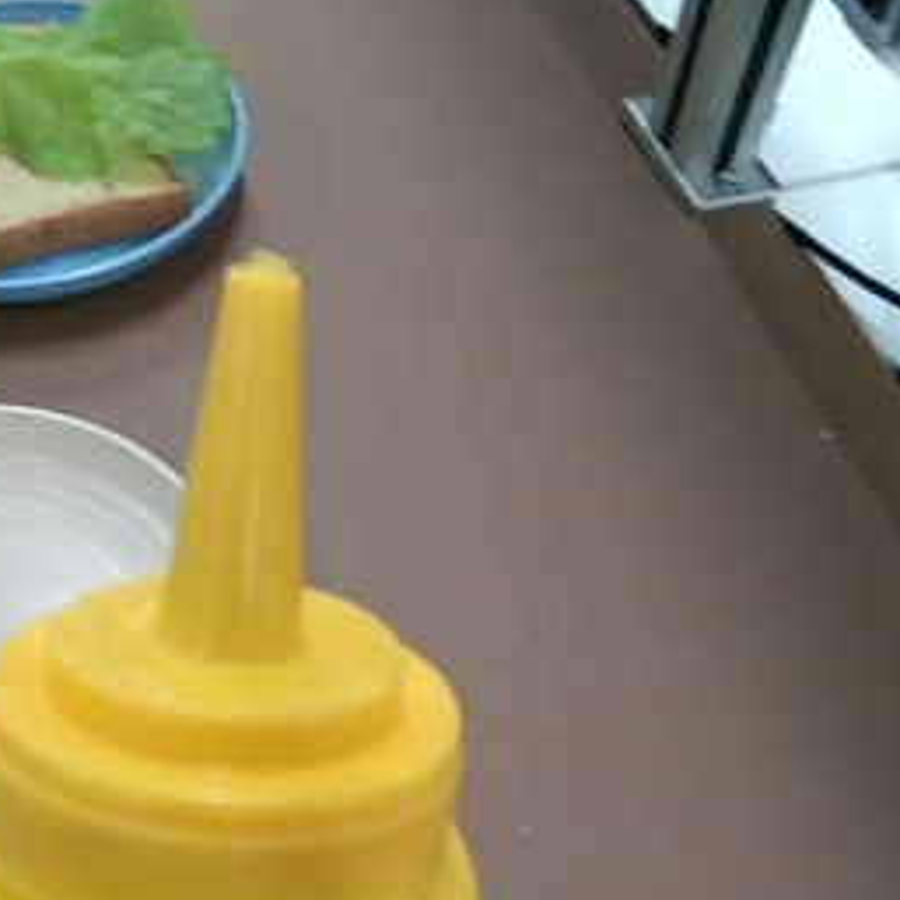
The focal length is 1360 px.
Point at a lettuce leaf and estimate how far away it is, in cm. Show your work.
Position in the image: (120, 85)
Endpoints: (23, 31), (60, 176)
Apparent span = sqrt((60 - 23)^2 + (176 - 31)^2) = 150 px
Actual span: about 6.6 cm
Depth = focal length * actual span / apparent span = 1360 * 6.6 / 150 = 59.8 cm
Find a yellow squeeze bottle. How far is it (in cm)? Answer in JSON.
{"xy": [211, 779], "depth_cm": 9.5}
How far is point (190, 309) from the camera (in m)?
0.559
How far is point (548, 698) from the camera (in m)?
0.463
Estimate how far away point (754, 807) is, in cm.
44.3
